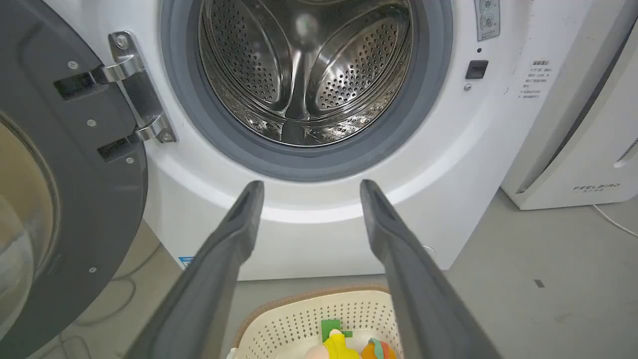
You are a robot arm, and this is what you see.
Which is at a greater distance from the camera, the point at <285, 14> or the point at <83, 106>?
the point at <285, 14>
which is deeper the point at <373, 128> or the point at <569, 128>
the point at <569, 128>
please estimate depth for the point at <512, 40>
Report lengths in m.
0.265 m
